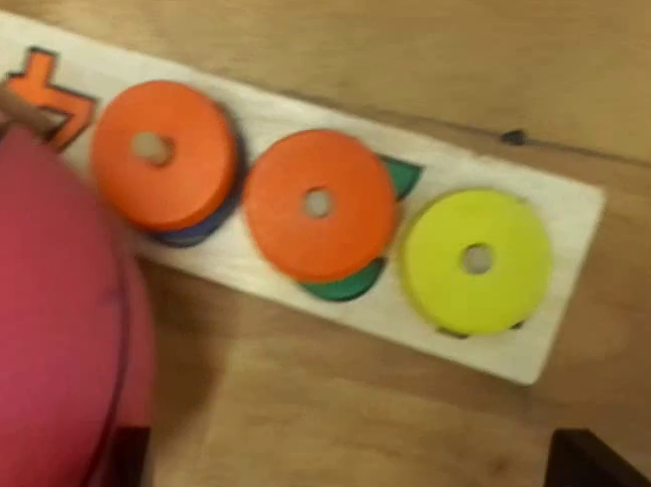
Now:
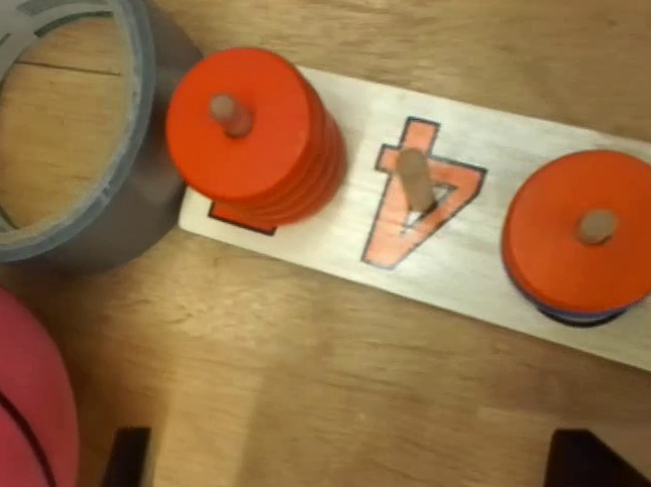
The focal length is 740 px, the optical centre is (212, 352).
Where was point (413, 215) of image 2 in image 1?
[35, 140]
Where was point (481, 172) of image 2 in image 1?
[92, 102]
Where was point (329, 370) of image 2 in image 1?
out of view
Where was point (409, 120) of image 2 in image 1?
[31, 49]
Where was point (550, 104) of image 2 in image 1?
[166, 42]
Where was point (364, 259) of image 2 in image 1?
out of view
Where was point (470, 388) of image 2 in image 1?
hidden
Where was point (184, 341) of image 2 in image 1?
out of view
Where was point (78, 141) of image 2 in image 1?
out of view
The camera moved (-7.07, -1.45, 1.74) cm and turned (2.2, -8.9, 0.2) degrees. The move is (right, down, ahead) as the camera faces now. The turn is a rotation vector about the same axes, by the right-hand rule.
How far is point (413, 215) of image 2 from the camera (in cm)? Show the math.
Match in image 1: (35, 140)
Lens distortion: small
Corrected for the turn = (35, 140) rotated by (-2.2, 8.9, -0.2) degrees = (154, 176)
Shift in x = 154 - 413 = -259 px
Pixels from centre = 154 - 212 = -58 px
Depth = (focal length × move right - pixels from centre × move ahead) / shift = (740 × (-7.07) - (-58) × 1.74) / (-259) = (-5231.8 - (-100.92)) / (-259) = -5130.88 / (-259) = 19.8 cm
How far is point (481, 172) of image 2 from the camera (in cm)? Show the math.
Match in image 1: (92, 102)
Lens distortion: small
Corrected for the turn = (92, 102) rotated by (-2.2, 8.9, -0.2) degrees = (208, 137)
Shift in x = 208 - 481 = -273 px
Pixels from centre = 208 - 212 = -4 px
Depth = (focal length × move right - pixels from centre × move ahead) / shift = (740 × (-7.07) - (-4) × 1.74) / (-273) = (-5231.8 - (-6.96)) / (-273) = -5224.84 / (-273) = 19.1 cm
